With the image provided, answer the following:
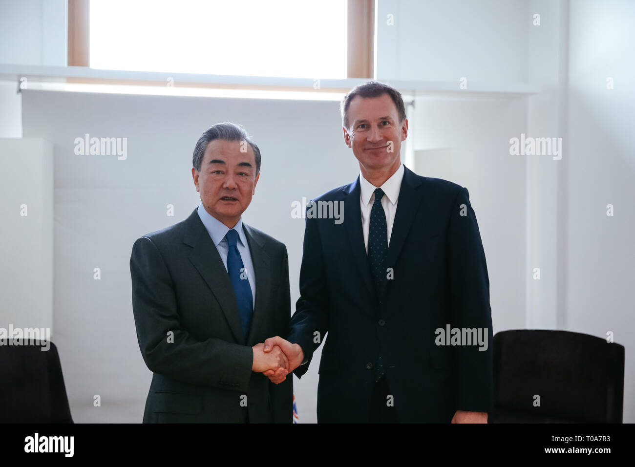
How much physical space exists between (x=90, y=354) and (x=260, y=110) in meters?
1.70

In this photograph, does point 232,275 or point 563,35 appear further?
point 563,35

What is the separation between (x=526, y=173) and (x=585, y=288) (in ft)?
2.65

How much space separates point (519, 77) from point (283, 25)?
5.53 ft

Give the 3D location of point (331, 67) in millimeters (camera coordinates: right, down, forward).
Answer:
(93, -1110, 3436)

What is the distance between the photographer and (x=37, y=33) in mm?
3281

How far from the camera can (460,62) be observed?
143 inches

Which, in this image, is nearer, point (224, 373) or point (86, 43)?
point (224, 373)

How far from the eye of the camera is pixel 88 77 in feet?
9.21

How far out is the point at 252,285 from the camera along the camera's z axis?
1.83m

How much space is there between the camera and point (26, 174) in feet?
9.13

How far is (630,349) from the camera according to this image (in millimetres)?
2814

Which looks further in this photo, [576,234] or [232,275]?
[576,234]

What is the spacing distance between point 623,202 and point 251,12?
2.56m

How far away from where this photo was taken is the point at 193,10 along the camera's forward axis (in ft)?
11.0

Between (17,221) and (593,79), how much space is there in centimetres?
339

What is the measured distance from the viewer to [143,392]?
295 centimetres

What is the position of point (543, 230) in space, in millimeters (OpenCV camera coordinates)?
(1444, -17, 3289)

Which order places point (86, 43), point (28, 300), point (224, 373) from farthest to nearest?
point (86, 43)
point (28, 300)
point (224, 373)

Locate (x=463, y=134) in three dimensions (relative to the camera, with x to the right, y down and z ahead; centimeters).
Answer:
(98, -66, 346)

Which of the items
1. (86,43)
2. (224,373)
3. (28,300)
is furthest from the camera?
(86,43)

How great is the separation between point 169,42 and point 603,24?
264 centimetres

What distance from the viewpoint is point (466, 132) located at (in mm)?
3453
